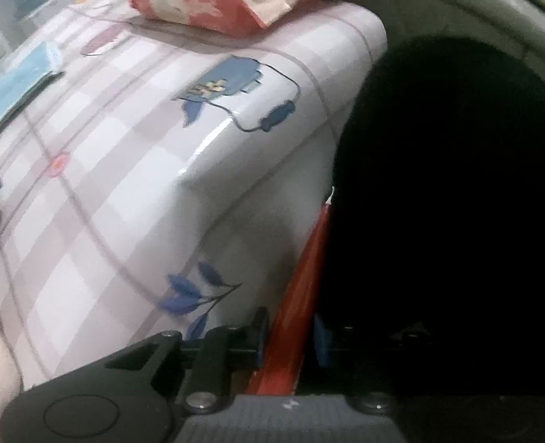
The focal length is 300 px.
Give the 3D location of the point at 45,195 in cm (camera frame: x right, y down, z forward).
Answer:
(-15.6, -2.2, 15.9)

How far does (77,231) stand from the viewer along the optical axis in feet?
0.466

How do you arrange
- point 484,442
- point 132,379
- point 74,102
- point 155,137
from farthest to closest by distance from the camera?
point 74,102, point 155,137, point 132,379, point 484,442

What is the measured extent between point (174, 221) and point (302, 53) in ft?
0.459

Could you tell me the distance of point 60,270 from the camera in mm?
134

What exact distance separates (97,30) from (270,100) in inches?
11.88

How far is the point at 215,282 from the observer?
14.8cm

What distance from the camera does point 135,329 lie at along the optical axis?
0.411 feet

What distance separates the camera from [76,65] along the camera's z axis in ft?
0.777

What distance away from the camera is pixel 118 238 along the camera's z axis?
137mm

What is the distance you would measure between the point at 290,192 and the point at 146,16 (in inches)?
10.26

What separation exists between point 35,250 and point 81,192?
0.049 m

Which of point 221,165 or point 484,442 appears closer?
point 484,442

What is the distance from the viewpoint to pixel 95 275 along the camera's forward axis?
0.131 meters

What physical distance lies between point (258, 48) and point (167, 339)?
18.9 centimetres

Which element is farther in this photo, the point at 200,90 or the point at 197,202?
the point at 200,90

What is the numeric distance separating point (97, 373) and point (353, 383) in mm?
69

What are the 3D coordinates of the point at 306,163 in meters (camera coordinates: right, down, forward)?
(0.021, -0.036, 0.182)

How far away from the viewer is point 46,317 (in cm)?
12.4

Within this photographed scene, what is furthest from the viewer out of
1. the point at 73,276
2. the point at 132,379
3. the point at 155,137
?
the point at 155,137

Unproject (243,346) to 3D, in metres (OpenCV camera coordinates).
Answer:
(-0.010, 0.041, 0.091)

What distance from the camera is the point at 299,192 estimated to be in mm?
180

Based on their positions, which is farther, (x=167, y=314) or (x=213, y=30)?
(x=213, y=30)
